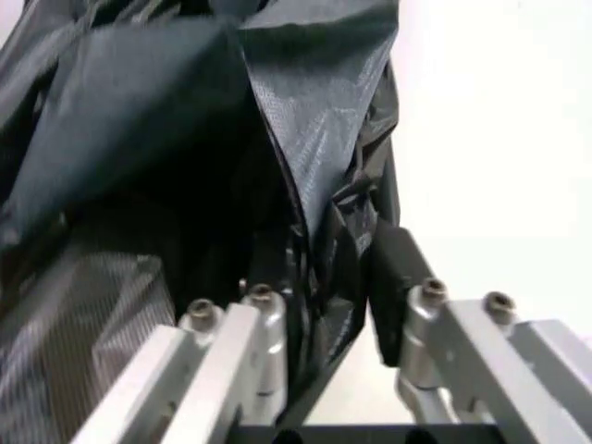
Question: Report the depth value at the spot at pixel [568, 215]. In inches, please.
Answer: Approx. 12.5 inches

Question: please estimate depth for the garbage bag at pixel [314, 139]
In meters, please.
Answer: Approx. 0.109 meters

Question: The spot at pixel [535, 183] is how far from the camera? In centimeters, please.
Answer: Approx. 30.6 centimeters

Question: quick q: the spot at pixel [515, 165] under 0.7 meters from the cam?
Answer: Yes

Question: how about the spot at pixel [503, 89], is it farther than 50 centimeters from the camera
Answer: No

